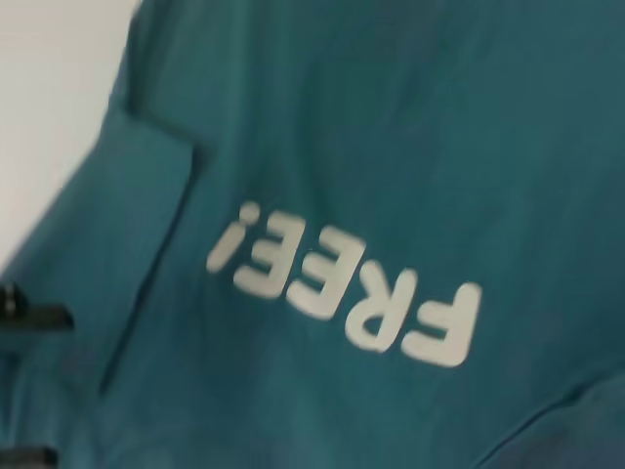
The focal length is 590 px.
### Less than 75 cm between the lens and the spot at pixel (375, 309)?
yes

